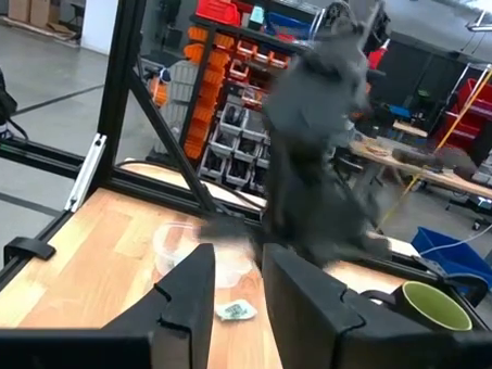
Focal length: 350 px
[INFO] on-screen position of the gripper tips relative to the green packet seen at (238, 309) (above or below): above
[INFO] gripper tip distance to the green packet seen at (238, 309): 40.3 cm
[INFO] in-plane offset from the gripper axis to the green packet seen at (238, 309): right 3.9 cm / down 26.2 cm
